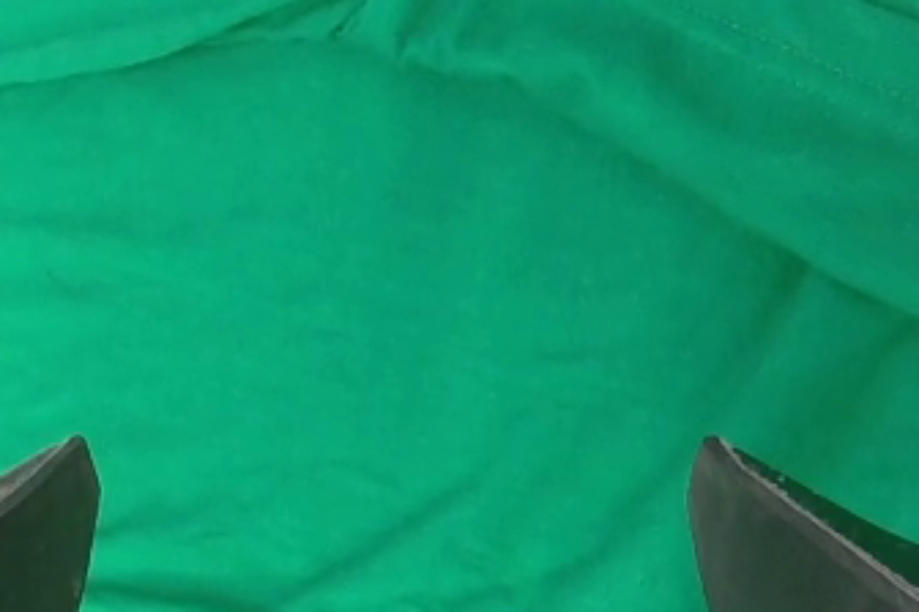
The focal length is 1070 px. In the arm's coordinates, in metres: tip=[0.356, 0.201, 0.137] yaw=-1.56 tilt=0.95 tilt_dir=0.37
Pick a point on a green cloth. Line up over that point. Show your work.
Green cloth: at (392, 102)
Going straight down, the gripper lands at: (613, 411)
Gap right in the picture ≈ -0.058 m
Gap up in the picture ≈ 0.080 m
Picture right, in the arm's axes = (cos(yaw), sin(yaw)) = (cos(-1.56), sin(-1.56)) = (0.011, -1.000)
Picture up, in the arm's axes = (-sin(yaw), cos(yaw)) = (1.000, 0.011)
Move = gap right × picture right + gap up × picture up = -0.058 × (0.011, -1.000) + 0.080 × (1.000, 0.011) = (0.079, 0.059) m
Target = tip + move = (0.356, 0.201) + (0.079, 0.059) = (0.435, 0.260) m
Distance to move = √(0.079² + 0.059²) = 0.099 m
Lined up to begin with (within 0.02 m)? 0.099 ≥ 0.02, so no
